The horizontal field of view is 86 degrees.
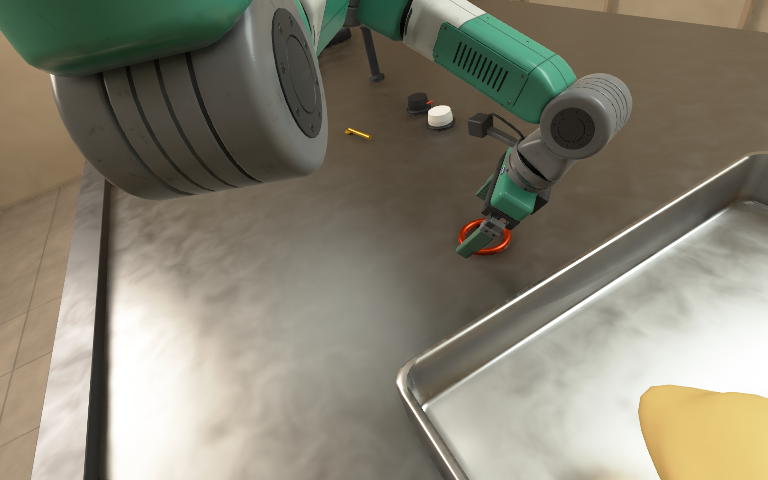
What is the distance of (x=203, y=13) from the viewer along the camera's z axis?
6.77 inches

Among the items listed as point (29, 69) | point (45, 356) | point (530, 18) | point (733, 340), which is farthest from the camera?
point (29, 69)

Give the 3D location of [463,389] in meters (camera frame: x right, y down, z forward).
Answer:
(0.097, 0.182, 0.503)

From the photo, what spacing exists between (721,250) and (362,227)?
0.56 metres

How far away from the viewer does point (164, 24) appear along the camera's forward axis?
0.554ft

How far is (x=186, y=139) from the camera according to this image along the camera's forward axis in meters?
0.21

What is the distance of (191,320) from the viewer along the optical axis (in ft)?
2.31

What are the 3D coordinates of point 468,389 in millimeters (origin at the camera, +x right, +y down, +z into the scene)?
(102, 181, 502)

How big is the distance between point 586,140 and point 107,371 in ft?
2.48

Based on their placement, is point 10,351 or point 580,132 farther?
point 10,351

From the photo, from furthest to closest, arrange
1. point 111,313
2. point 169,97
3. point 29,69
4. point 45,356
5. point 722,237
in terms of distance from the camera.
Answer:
point 29,69
point 45,356
point 111,313
point 722,237
point 169,97

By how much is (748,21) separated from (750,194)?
1.87 m

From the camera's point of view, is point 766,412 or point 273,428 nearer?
point 766,412

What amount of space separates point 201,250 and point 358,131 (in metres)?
0.49

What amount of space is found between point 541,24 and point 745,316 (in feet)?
4.06

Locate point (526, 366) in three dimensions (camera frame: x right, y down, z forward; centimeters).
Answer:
(17.5, 15.5, 50.8)

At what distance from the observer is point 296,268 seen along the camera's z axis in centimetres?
74.7

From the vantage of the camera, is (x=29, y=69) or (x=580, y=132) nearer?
(x=580, y=132)

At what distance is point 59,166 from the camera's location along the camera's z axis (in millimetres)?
3500

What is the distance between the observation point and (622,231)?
1.730ft

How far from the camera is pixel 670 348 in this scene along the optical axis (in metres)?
0.49

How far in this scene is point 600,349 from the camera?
0.50 meters

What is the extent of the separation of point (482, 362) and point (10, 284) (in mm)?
3227
